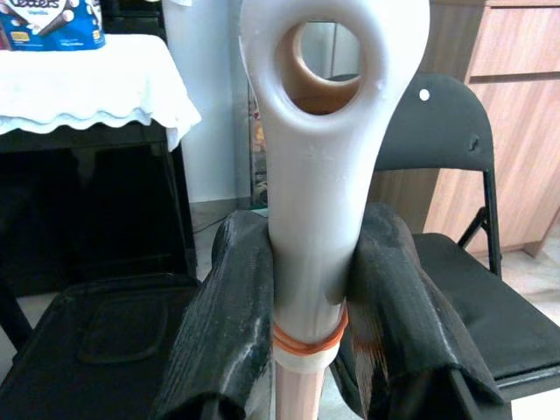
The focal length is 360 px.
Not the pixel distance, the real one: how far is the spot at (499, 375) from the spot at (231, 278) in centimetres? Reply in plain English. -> Around 60 centimeters, point to point.
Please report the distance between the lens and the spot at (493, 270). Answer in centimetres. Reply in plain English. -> That's 73 centimeters.
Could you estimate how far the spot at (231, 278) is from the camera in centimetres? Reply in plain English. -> Close to 7 centimeters.
